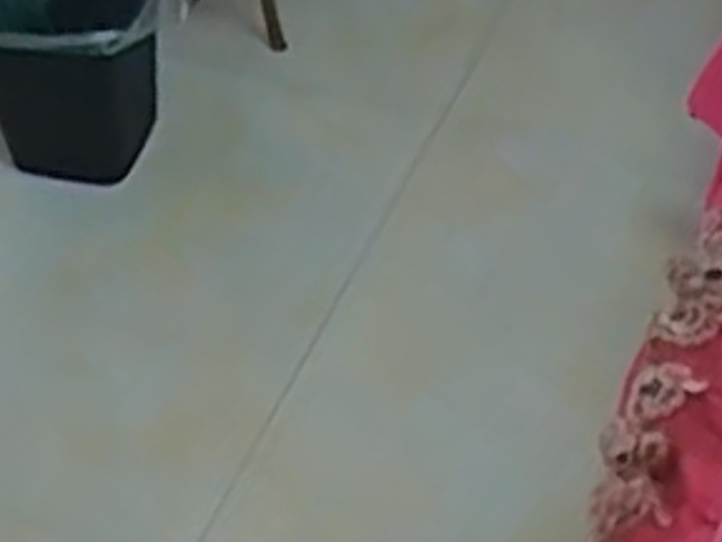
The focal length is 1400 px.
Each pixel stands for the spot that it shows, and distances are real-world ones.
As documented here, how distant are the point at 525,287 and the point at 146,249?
0.511 metres

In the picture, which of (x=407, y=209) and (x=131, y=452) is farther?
(x=407, y=209)

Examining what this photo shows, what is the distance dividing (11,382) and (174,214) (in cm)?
34.4

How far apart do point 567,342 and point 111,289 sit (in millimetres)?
594

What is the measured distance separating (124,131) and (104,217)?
122 mm

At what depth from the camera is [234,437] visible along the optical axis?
1657 mm

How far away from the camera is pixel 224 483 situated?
161.9 centimetres

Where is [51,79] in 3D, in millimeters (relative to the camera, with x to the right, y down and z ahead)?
(-413, -257, 1837)

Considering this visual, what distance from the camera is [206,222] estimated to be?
1.919 metres

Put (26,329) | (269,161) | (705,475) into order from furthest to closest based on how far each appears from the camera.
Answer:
(269,161)
(26,329)
(705,475)

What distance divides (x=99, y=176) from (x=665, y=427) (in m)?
1.100

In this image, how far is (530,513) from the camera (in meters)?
1.438

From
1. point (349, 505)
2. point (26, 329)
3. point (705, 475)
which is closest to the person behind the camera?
point (705, 475)

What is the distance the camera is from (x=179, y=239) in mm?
1894

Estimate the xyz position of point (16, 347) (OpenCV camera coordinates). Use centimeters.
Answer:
(-44.3, 10.0, 177.6)

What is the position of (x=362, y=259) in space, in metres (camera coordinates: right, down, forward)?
(0.000, -0.015, 1.854)

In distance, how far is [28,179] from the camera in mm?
1964

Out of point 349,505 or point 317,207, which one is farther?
point 317,207

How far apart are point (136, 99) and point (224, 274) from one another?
0.900ft

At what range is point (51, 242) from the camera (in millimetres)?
1877

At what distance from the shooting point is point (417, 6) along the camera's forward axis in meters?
2.224

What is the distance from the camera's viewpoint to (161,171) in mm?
1972

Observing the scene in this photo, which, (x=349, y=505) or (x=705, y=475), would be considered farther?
(x=349, y=505)
